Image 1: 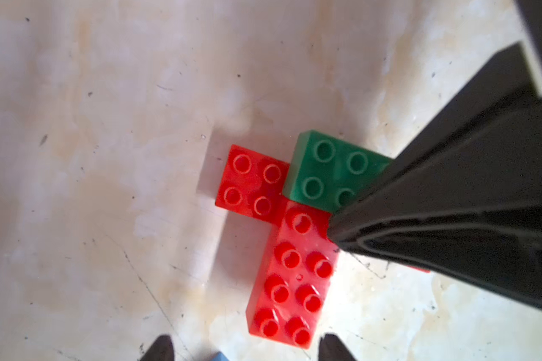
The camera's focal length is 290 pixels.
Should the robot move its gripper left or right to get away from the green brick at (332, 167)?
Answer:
left
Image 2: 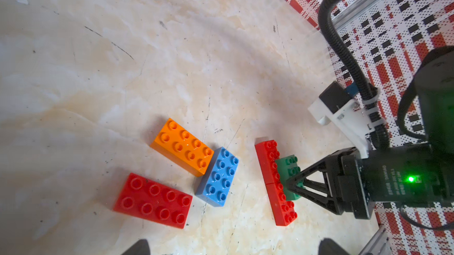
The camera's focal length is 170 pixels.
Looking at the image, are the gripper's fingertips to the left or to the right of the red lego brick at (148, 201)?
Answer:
right
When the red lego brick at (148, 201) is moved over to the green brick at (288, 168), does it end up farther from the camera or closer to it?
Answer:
farther
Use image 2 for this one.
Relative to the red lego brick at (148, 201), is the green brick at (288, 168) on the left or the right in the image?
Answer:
right
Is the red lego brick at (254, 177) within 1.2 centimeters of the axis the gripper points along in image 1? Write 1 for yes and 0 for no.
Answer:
0
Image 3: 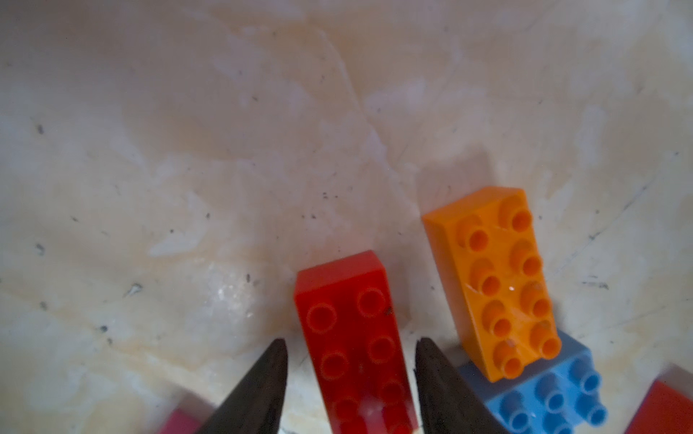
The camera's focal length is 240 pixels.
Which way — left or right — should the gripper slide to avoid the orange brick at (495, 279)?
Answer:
left
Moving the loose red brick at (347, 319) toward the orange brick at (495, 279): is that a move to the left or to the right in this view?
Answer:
right
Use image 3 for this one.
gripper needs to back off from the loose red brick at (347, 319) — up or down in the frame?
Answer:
down
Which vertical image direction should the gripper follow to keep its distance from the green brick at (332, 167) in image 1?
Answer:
down
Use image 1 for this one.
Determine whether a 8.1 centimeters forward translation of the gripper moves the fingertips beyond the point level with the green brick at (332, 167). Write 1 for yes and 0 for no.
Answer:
1
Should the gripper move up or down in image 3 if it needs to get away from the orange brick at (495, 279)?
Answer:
down
